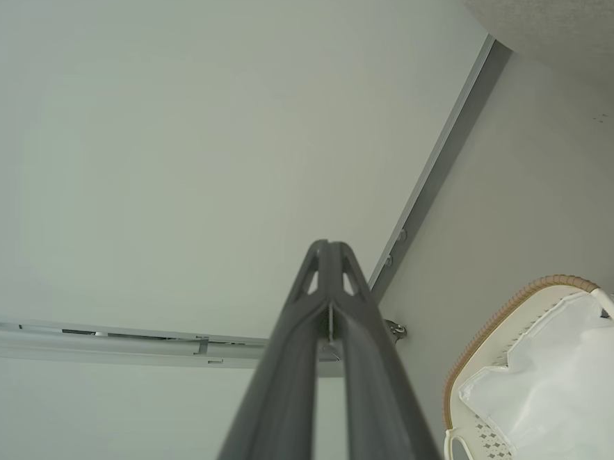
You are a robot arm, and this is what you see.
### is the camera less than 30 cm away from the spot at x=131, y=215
No.

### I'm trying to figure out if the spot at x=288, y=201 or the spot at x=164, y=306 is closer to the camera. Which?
spot at x=288, y=201

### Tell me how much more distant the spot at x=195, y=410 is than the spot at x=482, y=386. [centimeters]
33.0

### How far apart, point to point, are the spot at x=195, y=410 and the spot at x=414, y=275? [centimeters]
65.3

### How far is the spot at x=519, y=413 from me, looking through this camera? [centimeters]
44.1

